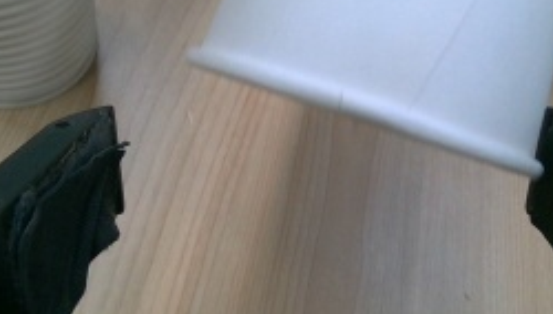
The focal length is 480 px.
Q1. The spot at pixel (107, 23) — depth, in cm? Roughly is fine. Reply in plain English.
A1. From the viewpoint of this photo, the spot at pixel (107, 23) is 23 centimetres away.

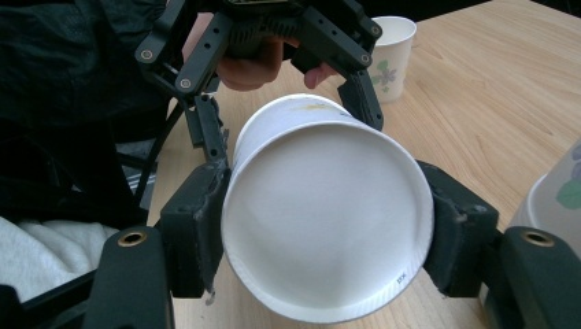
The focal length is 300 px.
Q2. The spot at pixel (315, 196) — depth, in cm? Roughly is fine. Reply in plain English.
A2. From the viewpoint of this photo, the spot at pixel (315, 196) is 7 centimetres away.

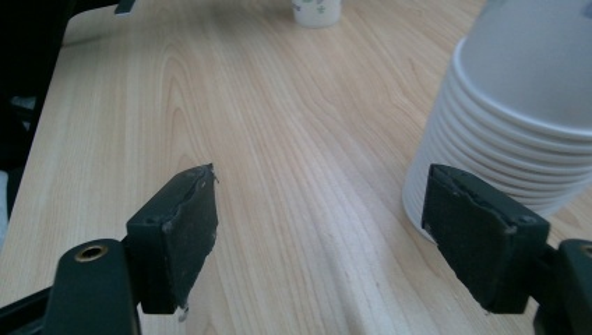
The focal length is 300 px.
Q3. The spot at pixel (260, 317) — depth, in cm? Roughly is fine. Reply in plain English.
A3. From the viewpoint of this photo, the spot at pixel (260, 317) is 16 centimetres away.

